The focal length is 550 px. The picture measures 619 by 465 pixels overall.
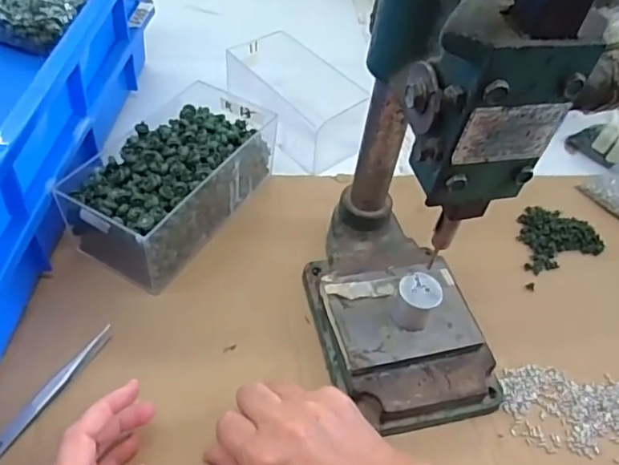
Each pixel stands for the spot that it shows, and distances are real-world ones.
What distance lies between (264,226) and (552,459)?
0.922 ft

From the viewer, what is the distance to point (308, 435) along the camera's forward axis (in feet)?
1.02

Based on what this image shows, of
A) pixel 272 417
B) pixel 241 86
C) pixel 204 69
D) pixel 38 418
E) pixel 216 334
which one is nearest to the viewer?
pixel 272 417

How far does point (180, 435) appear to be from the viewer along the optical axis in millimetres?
363

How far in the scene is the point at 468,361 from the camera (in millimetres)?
386

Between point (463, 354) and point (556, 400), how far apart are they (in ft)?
0.27

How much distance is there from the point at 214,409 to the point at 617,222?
41.2cm

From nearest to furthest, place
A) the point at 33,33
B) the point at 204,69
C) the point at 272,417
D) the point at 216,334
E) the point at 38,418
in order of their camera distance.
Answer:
the point at 272,417 → the point at 38,418 → the point at 216,334 → the point at 33,33 → the point at 204,69

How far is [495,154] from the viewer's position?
10.38 inches

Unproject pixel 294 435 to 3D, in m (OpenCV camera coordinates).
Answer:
(-0.008, 0.115, 0.308)

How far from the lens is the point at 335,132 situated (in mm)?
543

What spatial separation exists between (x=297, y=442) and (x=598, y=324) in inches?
11.15

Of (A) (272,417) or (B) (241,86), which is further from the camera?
(B) (241,86)

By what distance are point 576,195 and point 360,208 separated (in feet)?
0.82

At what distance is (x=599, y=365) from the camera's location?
0.42 metres

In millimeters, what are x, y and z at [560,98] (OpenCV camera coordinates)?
(111, -59, 242)

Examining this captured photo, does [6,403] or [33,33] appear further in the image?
[33,33]

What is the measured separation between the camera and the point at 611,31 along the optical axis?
283 millimetres

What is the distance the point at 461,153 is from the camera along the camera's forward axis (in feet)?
0.84

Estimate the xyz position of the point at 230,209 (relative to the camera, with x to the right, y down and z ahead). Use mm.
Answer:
(-70, -20, 484)

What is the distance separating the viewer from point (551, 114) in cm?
25.2

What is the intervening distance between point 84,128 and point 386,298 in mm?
283

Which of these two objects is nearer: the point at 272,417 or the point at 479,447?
the point at 272,417
